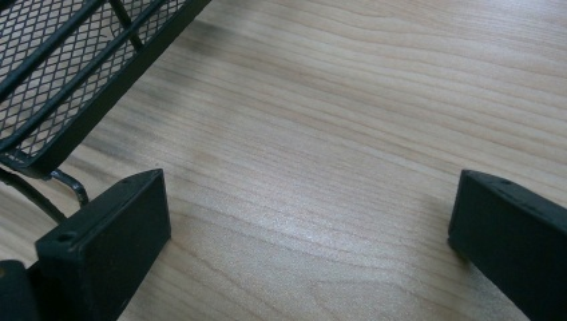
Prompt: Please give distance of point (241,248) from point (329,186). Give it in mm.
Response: 37 mm

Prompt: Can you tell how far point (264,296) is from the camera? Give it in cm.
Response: 8.7 cm

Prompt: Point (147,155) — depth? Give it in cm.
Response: 10.9 cm

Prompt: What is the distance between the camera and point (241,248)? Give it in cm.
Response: 9.4 cm

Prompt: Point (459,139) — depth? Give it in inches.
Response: 4.3 in

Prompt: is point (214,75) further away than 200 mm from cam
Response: no

